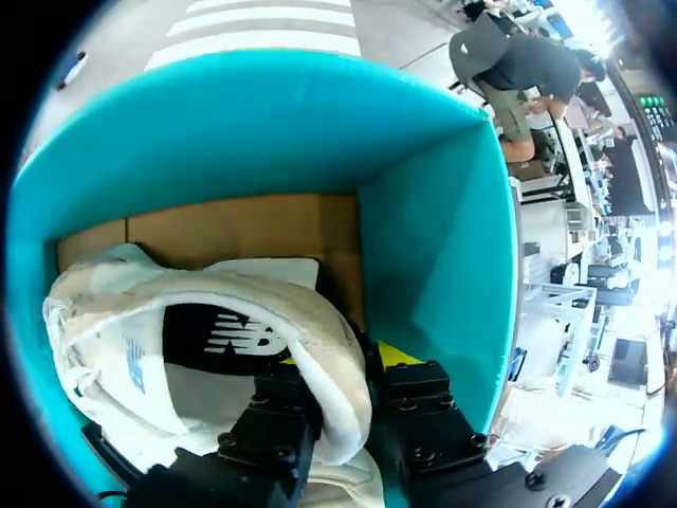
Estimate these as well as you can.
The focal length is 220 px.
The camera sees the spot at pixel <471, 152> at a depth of 74 mm.
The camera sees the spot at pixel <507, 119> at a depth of 766 mm.
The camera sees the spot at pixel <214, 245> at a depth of 146 mm.
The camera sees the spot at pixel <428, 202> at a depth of 104 mm.
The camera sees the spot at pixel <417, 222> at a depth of 116 mm.
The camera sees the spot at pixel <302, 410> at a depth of 61 mm.
